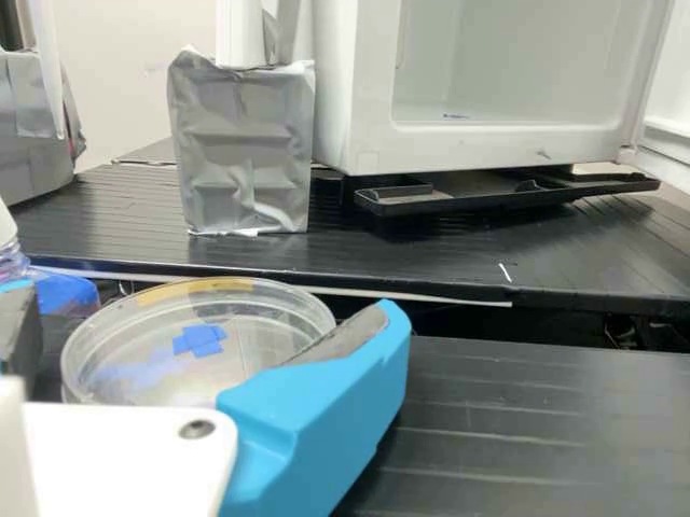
Prompt: Of point 101,229 and point 485,82, which one is farther from the camera? Reply in plain English.
Response: It would be point 485,82.

Prompt: How far does point 461,157 lie from the point of view of this shot in inches? Reply in plain English.
Response: 15.4 inches or so.

Prompt: Looking at this photo, what's the depth of point 595,260 in inches? Reply in plain English.
Response: I'd estimate 12.8 inches.

